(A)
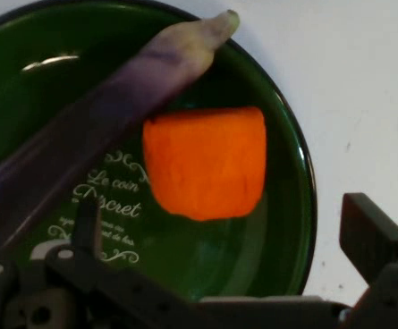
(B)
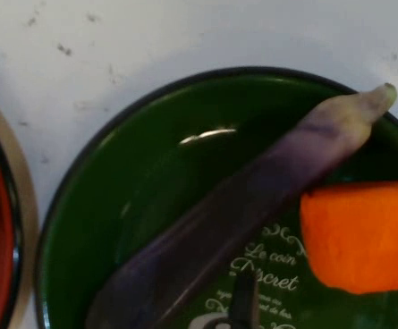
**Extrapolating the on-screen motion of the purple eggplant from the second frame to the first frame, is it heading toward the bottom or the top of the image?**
The top.

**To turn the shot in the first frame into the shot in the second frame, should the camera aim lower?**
No.

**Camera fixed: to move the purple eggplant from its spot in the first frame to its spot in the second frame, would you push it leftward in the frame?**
No.

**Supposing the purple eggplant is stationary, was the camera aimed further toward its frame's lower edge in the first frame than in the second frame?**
Yes.

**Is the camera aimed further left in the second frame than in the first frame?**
Yes.

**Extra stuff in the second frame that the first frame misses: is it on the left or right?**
Left.

